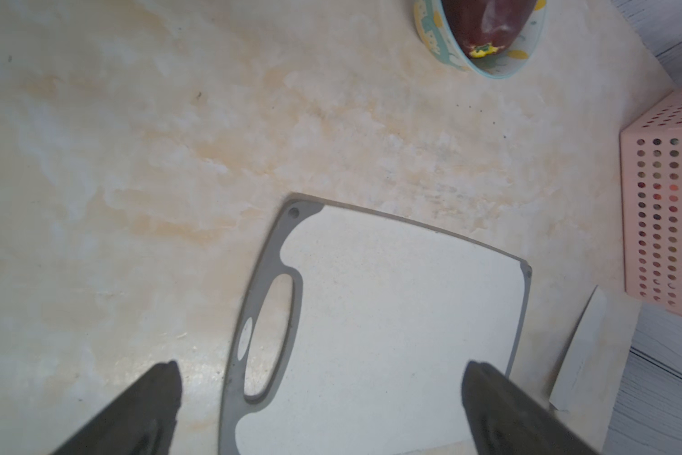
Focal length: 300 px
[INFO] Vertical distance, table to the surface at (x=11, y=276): 0 mm.
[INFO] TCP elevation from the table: 123 mm.
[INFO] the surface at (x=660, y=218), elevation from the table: 42 mm.
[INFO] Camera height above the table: 201 mm.
